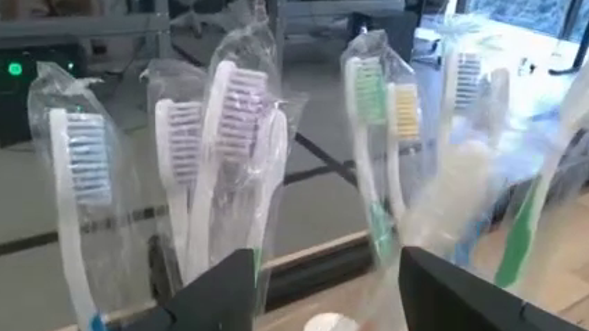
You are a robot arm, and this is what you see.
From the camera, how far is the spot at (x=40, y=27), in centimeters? The camera is separated from the spot at (x=40, y=27) by 252.5 cm.
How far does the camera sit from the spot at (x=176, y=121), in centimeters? Relative to the camera, the spot at (x=176, y=121) sits at a depth of 14.8 cm.
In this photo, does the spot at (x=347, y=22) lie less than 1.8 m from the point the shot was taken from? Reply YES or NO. NO.
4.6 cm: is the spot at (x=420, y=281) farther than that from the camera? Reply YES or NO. YES.
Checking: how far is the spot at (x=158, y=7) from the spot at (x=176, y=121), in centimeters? The spot at (x=176, y=121) lies at a distance from the spot at (x=158, y=7) of about 307.6 cm.
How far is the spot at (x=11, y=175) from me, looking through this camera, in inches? The spot at (x=11, y=175) has a depth from the camera of 86.6 in.
